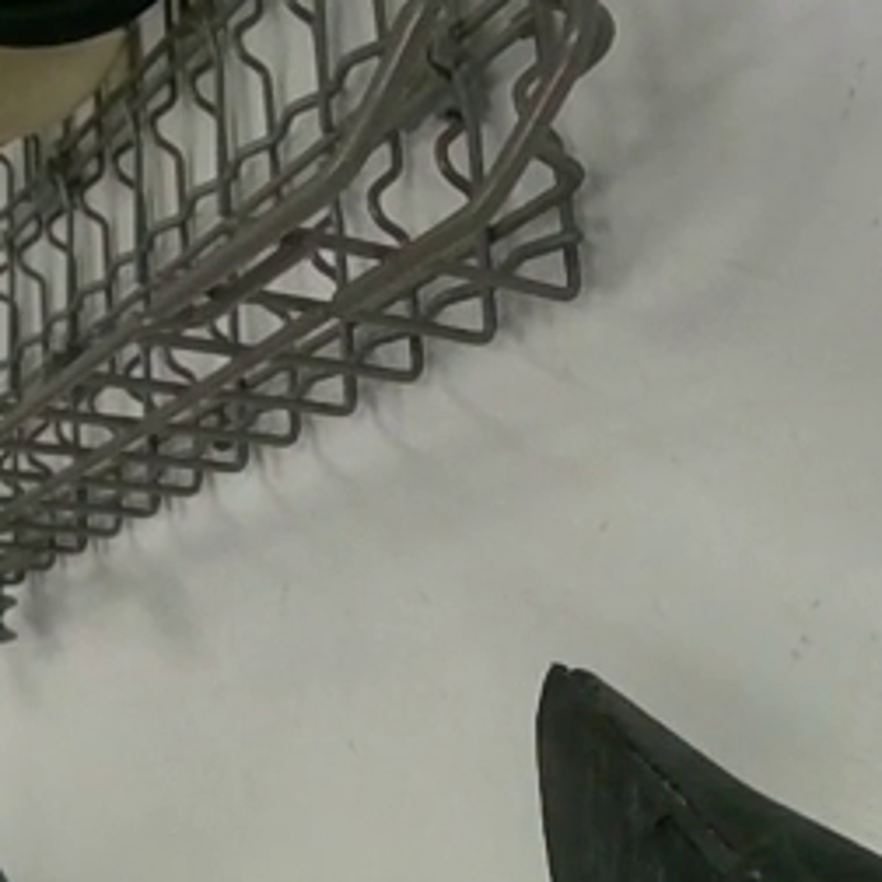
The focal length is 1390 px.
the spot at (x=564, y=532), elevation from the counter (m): 0.00
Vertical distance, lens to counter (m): 0.22
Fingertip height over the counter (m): 0.14
